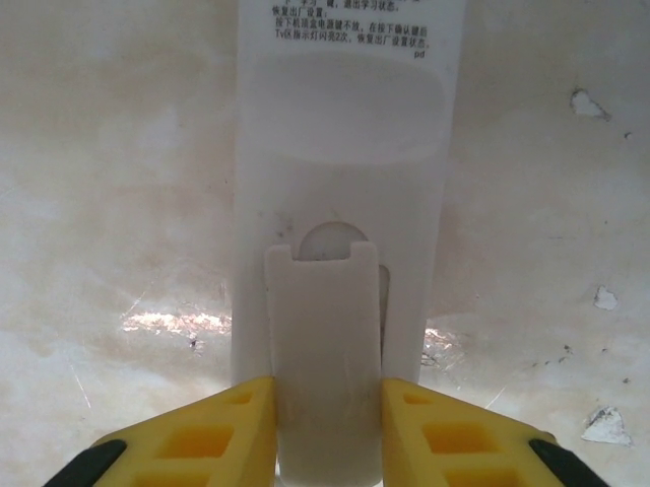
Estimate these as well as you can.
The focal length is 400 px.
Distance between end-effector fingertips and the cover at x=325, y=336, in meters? My estimate: 0.016 meters.
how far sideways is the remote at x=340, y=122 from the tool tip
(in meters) Something like 0.003 meters to the right.
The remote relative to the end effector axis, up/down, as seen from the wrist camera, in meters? That's 0.060 meters up, gripper frame.
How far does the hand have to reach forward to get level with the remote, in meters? About 0.018 meters, forward only.
